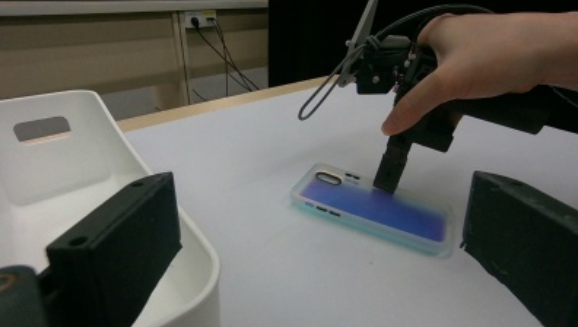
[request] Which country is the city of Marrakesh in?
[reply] Marrakesh is in Morocco.
[request] From where this photo was taken, how far away is the case at pixel x=374, y=210 (cm)?
[reply] 30.7 centimetres
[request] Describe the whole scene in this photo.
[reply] A translucent phone case with a blue-purple sheen lies on a white tabletop, with a white plastic bin to the left. A person's hand reaches in from the right, around a black mechanical device whose tip is at the case. Dark gripper jaws frame the lower left and right of the view.
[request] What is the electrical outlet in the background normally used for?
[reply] It is used to plug in electrical devices so they can get power.
[request] How far would I have to move to get from the spot at x=120, y=25 to the case at pixel x=374, y=210 in a straight line (cm)?
[reply] 164.4 centimetres
